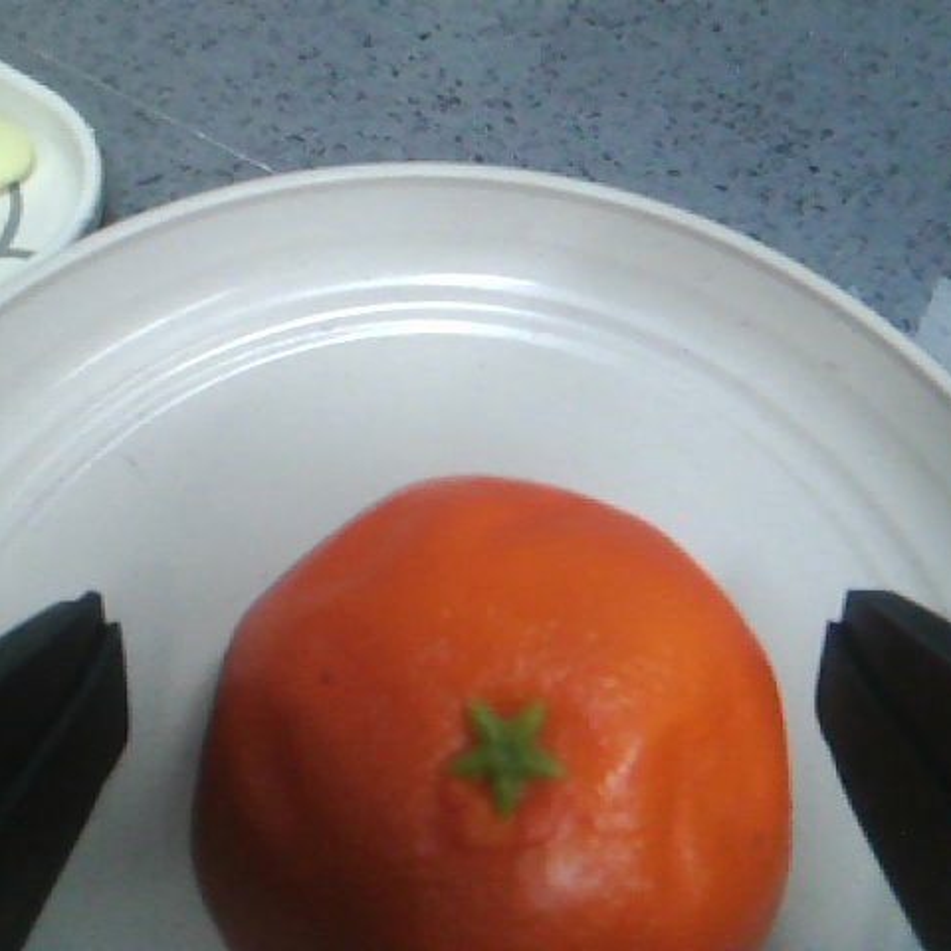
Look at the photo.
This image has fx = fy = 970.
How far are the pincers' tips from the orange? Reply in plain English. Straight-line range from the fingertips to the orange: 0.021 metres.
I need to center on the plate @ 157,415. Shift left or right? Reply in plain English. Relative to the end effector, the plate @ 157,415 falls on the left.
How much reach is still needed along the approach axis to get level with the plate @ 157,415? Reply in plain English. For the fingertips to be even with the plate @ 157,415, the arm must advance 0.059 metres.
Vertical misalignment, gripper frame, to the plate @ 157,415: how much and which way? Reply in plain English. The up/down move of the end effector in its own frame that lines it up with the plate @ 157,415 is 0.017 metres up.
